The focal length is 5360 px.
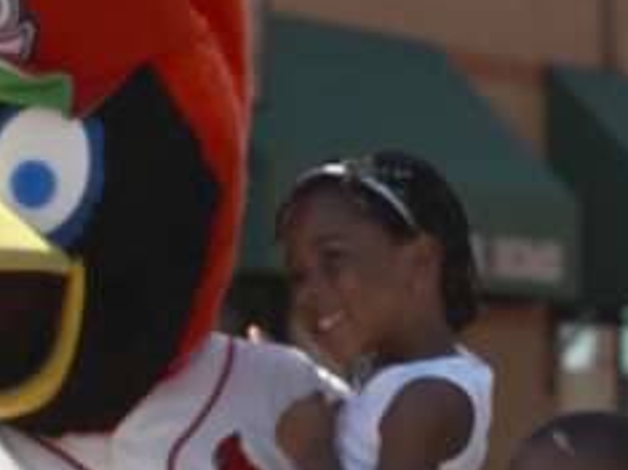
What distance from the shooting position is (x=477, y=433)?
270 inches

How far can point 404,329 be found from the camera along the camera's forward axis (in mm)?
6976

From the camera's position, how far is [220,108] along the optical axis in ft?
24.7

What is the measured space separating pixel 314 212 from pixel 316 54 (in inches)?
858

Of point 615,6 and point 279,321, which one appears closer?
point 279,321

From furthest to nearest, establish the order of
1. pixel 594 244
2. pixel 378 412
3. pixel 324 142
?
pixel 594 244, pixel 324 142, pixel 378 412

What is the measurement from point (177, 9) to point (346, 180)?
0.57m

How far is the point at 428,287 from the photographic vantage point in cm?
704

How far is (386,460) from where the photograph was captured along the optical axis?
6747 millimetres

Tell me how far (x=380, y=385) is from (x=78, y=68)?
74cm

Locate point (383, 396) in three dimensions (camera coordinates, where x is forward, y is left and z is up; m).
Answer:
(6.81, -0.09, -0.21)

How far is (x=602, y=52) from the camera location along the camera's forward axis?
33937 mm

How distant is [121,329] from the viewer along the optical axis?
23.7 ft

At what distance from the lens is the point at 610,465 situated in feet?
21.0

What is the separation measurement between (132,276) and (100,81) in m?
0.28

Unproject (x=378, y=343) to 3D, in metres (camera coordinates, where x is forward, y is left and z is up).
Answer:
(7.00, -0.08, -0.14)

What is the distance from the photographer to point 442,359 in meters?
6.95

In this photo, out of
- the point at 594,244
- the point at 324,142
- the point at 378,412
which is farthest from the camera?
the point at 594,244

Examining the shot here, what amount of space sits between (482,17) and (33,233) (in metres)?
25.3

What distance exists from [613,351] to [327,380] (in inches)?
1068

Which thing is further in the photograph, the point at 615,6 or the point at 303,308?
the point at 615,6

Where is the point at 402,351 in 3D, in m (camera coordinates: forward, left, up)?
(7.00, -0.12, -0.15)

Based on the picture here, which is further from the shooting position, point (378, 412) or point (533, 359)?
point (533, 359)
